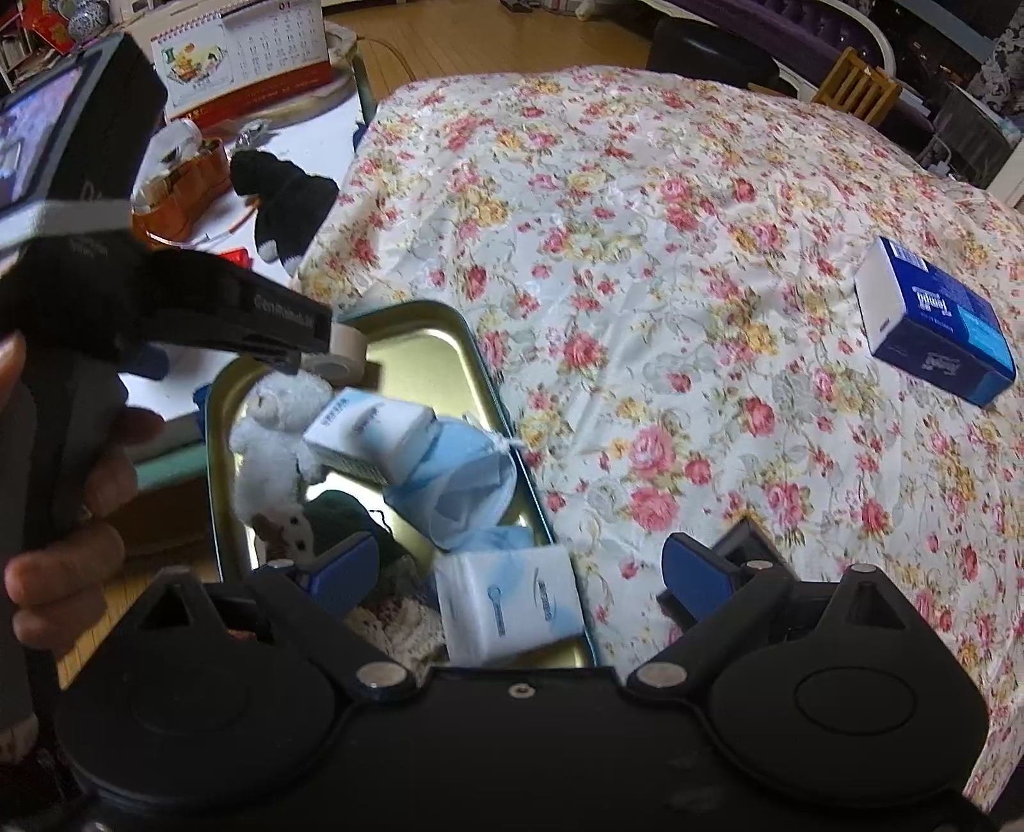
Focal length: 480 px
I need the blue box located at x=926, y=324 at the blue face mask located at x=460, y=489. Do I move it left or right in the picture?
Left
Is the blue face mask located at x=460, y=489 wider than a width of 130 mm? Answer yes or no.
No
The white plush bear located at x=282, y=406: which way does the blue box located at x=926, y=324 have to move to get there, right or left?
Left
